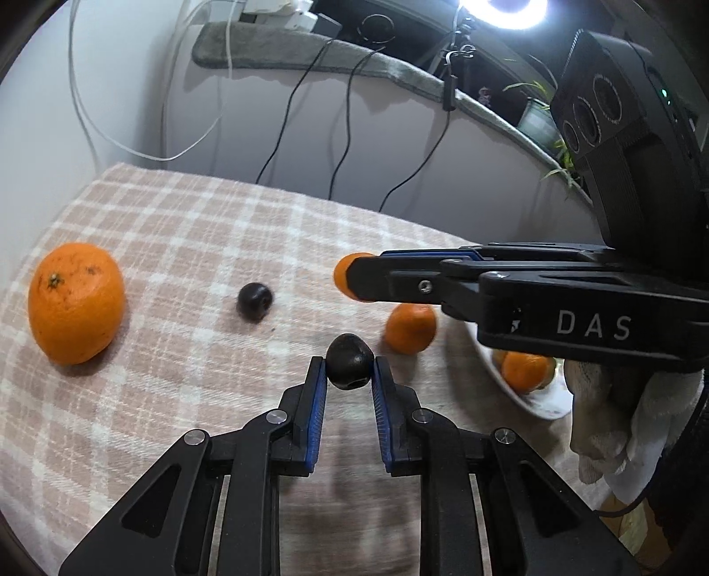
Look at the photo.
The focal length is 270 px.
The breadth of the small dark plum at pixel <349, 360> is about 2.1 centimetres.
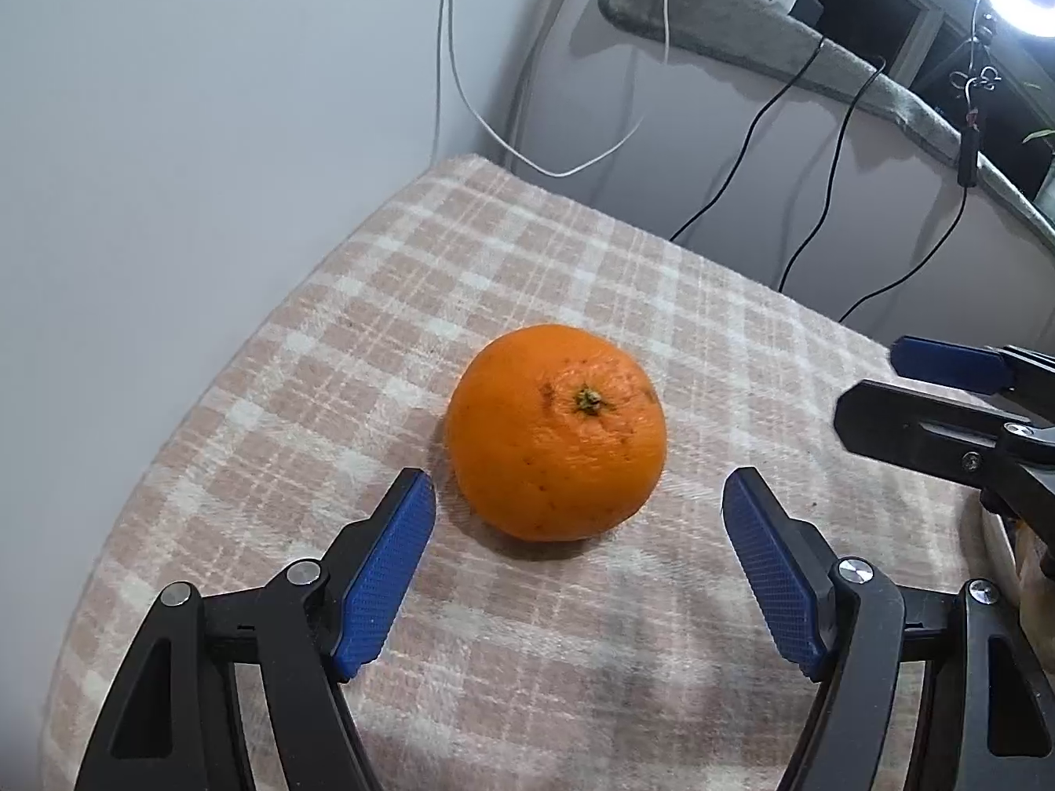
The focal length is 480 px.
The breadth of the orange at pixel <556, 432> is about 6.8 centimetres.
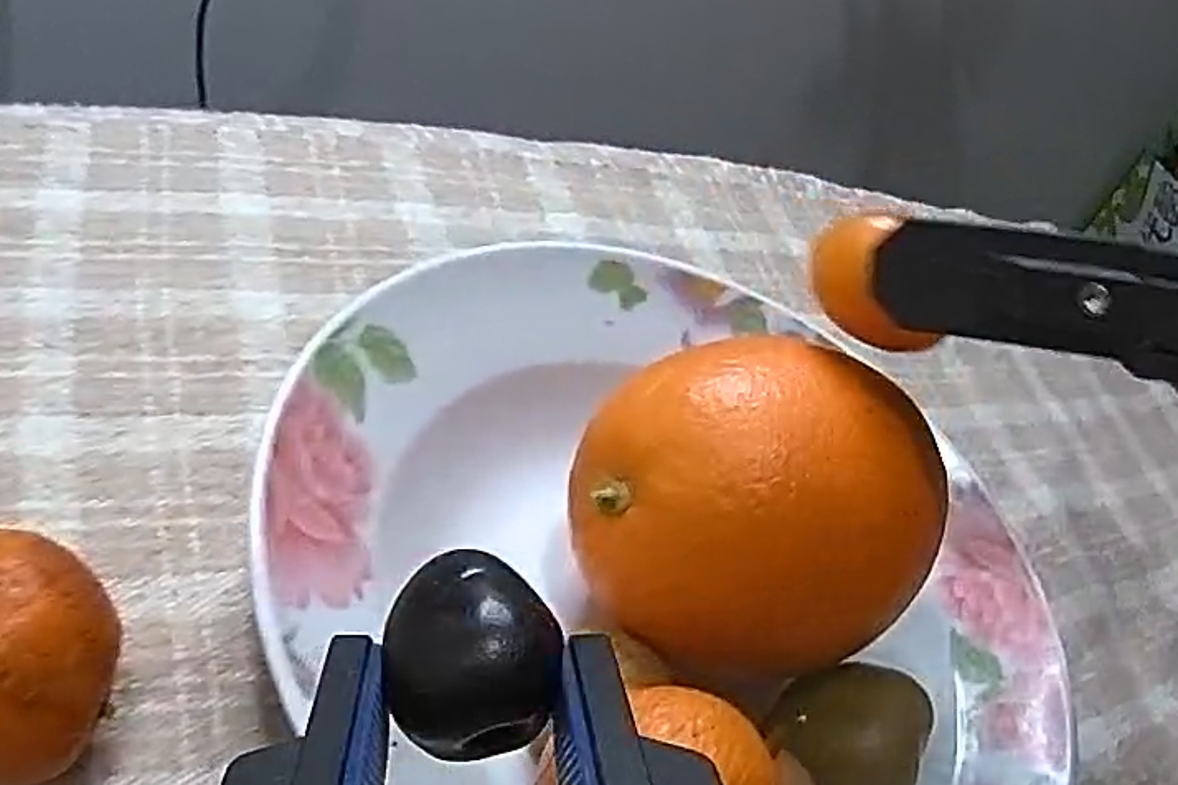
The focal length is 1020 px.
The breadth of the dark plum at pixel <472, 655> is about 2.1 centimetres.
